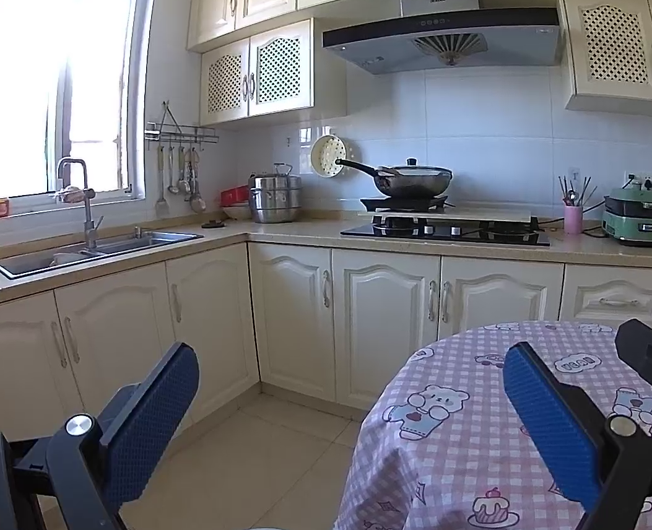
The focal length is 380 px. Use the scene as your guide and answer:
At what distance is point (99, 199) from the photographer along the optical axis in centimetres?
159.7

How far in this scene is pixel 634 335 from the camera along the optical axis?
11.5 centimetres

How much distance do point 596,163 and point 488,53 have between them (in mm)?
668

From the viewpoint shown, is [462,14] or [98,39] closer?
[462,14]

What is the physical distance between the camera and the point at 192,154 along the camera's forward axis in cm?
195.4

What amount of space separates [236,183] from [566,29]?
1930 mm

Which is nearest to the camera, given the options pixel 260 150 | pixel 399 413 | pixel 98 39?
pixel 399 413

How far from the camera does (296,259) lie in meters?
1.494

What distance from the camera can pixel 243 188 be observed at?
203.9cm

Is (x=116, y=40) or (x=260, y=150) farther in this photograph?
(x=260, y=150)

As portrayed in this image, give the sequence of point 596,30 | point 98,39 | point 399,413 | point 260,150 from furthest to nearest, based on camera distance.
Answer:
point 260,150 → point 98,39 → point 596,30 → point 399,413

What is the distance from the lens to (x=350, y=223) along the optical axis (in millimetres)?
1774

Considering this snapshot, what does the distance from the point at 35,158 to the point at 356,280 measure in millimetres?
1512

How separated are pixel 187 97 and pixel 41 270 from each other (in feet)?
4.377

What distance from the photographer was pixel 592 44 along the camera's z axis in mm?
973

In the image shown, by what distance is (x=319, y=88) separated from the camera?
63.75 inches

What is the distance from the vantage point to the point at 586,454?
0.224ft

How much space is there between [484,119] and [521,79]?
0.264 metres

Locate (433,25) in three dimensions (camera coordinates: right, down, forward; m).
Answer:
(0.364, -0.828, 1.107)

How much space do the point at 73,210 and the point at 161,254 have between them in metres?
0.609

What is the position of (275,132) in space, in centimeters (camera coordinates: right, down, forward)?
(-29.3, -75.4, 209.0)

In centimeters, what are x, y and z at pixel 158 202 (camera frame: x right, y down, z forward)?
(-86.1, -30.6, 181.9)

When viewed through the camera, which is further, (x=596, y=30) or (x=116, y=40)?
(x=116, y=40)
